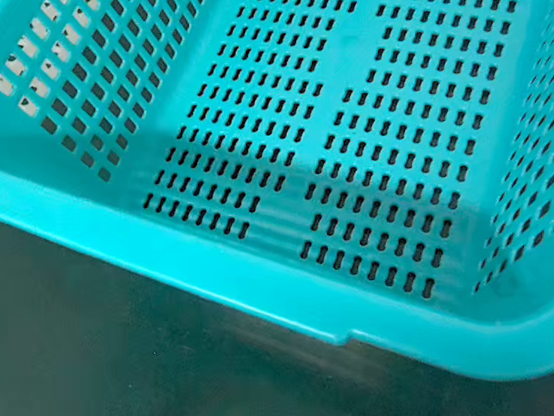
Estimate how far from the lens point (470, 144) is. No need to be exact. Say it as you would aloud. twenty-seven centimetres
Do you have the teal basket in sight? (Y/N) Y
